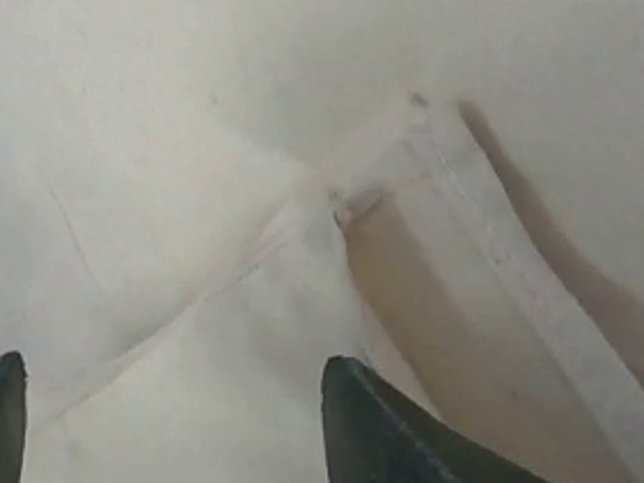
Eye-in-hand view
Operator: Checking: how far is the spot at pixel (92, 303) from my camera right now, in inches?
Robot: I'd say 10.3 inches.
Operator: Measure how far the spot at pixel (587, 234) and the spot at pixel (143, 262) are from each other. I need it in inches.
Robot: I'd say 4.9 inches.
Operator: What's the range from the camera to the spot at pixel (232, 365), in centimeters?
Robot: Maybe 18.1 centimeters.
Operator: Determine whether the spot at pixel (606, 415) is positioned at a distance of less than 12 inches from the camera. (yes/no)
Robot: Yes
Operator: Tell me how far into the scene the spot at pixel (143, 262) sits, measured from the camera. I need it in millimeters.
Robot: 233 millimeters.
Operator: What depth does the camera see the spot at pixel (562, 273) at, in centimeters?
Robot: 14.9 centimeters, roughly.
